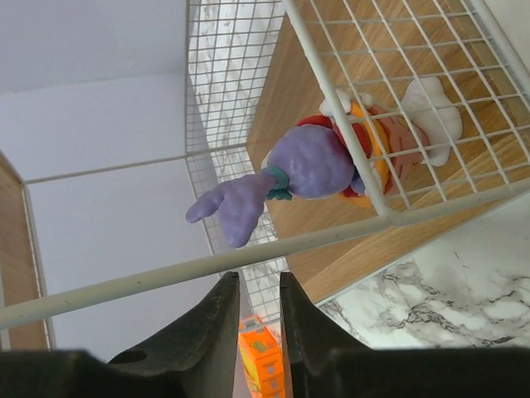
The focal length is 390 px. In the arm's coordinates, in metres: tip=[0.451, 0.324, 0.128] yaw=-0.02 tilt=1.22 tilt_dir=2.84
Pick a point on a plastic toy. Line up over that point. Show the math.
Plastic toy: at (309, 165)
Going straight down, the gripper lands at: (453, 221)
Offset right in the picture ~ -0.012 m
Offset up in the picture ~ 0.035 m
Picture right, in the arm's axes = (cos(yaw), sin(yaw)) = (cos(-0.02), sin(-0.02)) = (1.000, -0.020)
Picture up, in the arm's axes = (-sin(yaw), cos(yaw)) = (0.020, 1.000)
Move = offset right * picture right + offset up * picture up = -0.012 * (1.000, -0.020) + 0.035 * (0.020, 1.000) = (-0.011, 0.035) m
Goal = tip + move = (0.451, 0.324) + (-0.011, 0.035) = (0.440, 0.359) m
Distance to move = sqrt((-0.011)**2 + 0.035**2) = 0.037 m
Lined up before moving (within 0.02 m)? 0.037 >= 0.02, so no
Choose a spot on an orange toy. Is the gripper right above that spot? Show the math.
Orange toy: at (261, 353)
Going straight down, the gripper lands at: (453, 221)
Offset right in the picture ~ -0.232 m
Offset up in the picture ~ -0.379 m
Picture right, in the arm's axes = (cos(yaw), sin(yaw)) = (cos(-0.02), sin(-0.02)) = (1.000, -0.020)
Picture up, in the arm's axes = (-sin(yaw), cos(yaw)) = (0.020, 1.000)
Move = offset right * picture right + offset up * picture up = -0.232 * (1.000, -0.020) + (-0.379) * (0.020, 1.000) = (-0.240, -0.374) m
Goal = tip + move = (0.451, 0.324) + (-0.240, -0.374) = (0.211, -0.050) m
Distance to move = sqrt((-0.240)**2 + (-0.374)**2) = 0.444 m
Lined up (within 0.02 m)? 0.444 >= 0.02, so no
